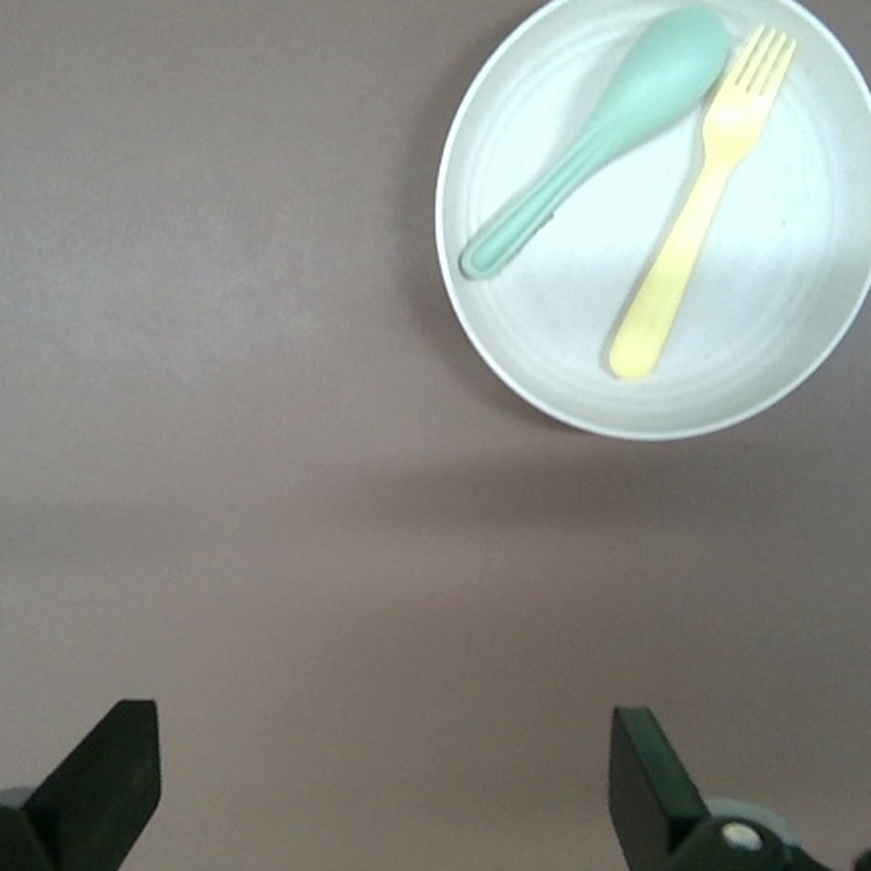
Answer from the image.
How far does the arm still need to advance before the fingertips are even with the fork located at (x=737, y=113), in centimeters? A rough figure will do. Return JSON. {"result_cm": 20}
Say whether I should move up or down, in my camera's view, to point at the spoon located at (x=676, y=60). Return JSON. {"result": "up"}
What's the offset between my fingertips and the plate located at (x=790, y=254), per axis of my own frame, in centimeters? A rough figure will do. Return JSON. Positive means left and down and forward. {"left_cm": -18, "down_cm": -14, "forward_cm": 21}
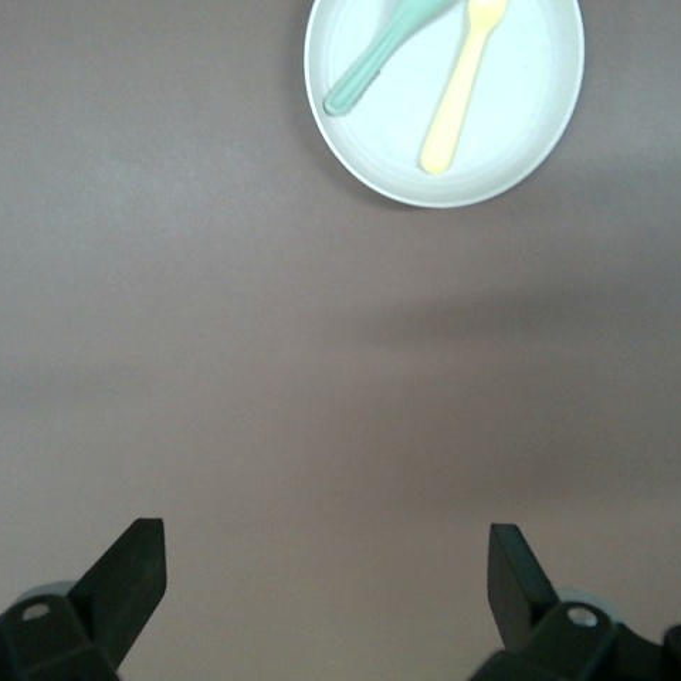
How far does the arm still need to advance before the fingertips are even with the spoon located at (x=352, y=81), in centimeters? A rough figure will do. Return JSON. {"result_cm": 26}
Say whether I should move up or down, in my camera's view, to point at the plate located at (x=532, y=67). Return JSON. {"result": "up"}
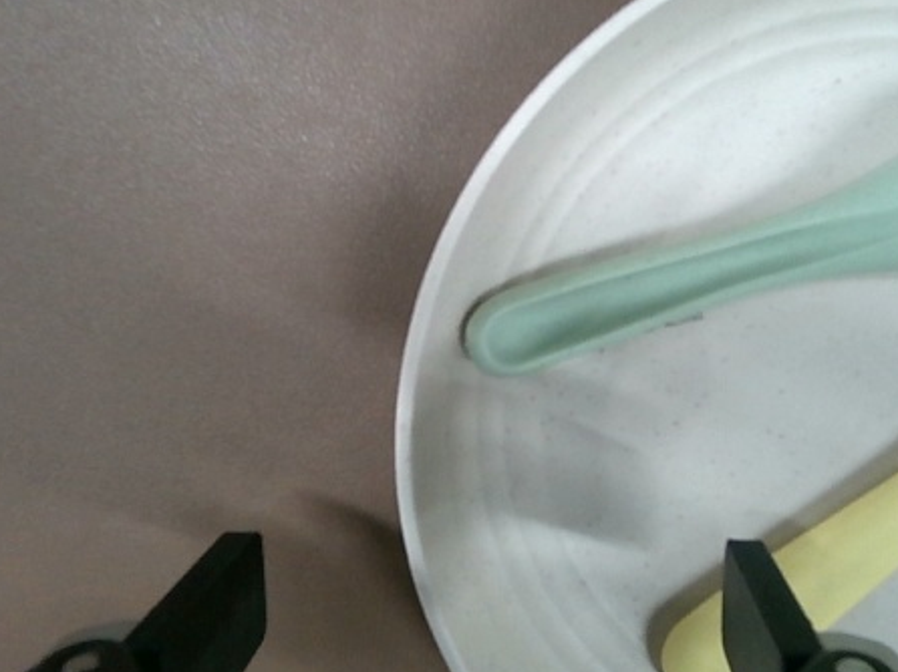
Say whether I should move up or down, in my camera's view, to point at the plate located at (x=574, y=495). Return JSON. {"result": "up"}
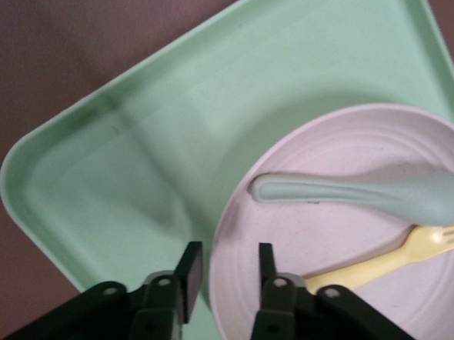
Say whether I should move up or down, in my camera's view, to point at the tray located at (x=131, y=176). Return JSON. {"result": "up"}
